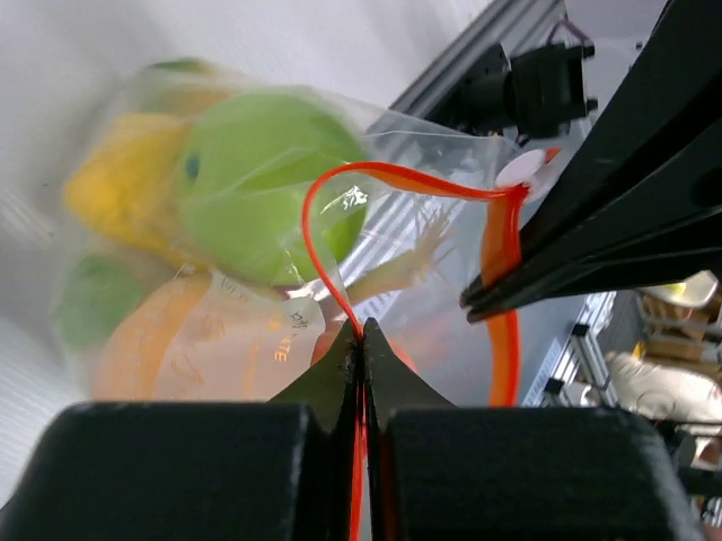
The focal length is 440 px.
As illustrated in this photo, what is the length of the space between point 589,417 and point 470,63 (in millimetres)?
579

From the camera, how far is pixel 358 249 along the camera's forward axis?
44.1 centimetres

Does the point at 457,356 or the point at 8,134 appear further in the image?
the point at 457,356

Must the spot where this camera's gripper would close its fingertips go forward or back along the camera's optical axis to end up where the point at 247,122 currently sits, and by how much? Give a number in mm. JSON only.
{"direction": "forward", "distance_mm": 43}

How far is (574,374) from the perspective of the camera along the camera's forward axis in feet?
2.675

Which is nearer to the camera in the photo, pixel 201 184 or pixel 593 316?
pixel 201 184

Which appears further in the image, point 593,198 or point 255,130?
point 255,130

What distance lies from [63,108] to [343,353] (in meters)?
0.274

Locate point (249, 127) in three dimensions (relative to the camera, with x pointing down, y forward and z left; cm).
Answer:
(-6.4, 19.1, 5.0)

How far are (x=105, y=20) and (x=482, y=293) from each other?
0.991ft

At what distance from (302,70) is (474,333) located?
382mm

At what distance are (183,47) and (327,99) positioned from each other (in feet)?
0.428

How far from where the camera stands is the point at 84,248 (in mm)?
280

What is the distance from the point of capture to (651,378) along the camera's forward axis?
74.63 inches

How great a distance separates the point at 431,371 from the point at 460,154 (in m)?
0.261

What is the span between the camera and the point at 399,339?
490mm

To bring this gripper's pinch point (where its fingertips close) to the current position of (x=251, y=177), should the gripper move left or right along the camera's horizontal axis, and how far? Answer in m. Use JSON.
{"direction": "left", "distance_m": 0.046}

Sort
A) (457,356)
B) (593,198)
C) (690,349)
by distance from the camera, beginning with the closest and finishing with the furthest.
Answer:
1. (593,198)
2. (457,356)
3. (690,349)

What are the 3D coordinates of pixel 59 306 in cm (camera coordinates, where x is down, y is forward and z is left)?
(2.0, 27.3, 19.1)

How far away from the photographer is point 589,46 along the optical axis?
15.87 inches

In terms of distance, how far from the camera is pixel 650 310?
390.8 cm

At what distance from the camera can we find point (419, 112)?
48.1cm

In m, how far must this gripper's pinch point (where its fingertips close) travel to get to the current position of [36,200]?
0.240

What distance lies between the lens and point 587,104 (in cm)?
42.1

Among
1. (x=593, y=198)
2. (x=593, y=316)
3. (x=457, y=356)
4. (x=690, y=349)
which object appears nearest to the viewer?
(x=593, y=198)

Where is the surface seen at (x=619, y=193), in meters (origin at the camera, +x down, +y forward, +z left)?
(-0.021, 0.114, -0.067)

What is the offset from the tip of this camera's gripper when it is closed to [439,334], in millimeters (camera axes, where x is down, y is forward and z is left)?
(55, 384, -92)
